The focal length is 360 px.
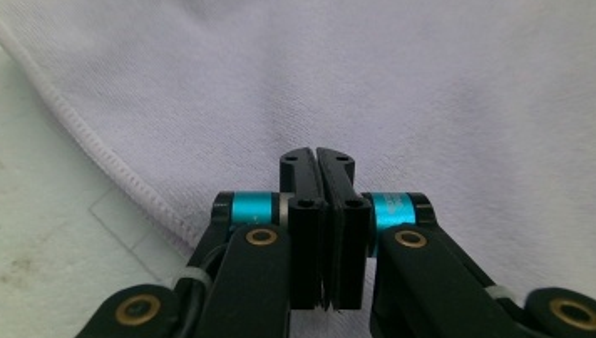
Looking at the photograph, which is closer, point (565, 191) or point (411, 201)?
point (411, 201)

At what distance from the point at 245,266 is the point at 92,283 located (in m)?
0.082

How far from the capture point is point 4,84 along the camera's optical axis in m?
0.153

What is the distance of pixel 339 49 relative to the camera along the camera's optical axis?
0.178 metres

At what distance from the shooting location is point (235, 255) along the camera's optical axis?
0.067 metres

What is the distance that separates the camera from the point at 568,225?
0.129m

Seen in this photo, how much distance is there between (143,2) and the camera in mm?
174

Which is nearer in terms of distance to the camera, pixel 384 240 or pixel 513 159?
pixel 384 240

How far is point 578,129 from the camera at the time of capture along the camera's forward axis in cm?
16.9

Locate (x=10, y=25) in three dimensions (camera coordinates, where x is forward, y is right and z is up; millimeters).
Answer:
(148, -124, 62)

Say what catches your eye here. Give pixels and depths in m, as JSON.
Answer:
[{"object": "towel", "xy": [426, 69], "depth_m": 0.178}]

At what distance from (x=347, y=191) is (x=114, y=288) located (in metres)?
0.086

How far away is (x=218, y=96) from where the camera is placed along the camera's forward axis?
6.30 inches

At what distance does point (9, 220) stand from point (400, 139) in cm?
15.3

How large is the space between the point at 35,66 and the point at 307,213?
0.133 m

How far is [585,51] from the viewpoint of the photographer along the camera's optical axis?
0.193 metres

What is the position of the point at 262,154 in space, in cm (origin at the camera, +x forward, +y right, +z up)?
(14.0, -1.4, 0.6)
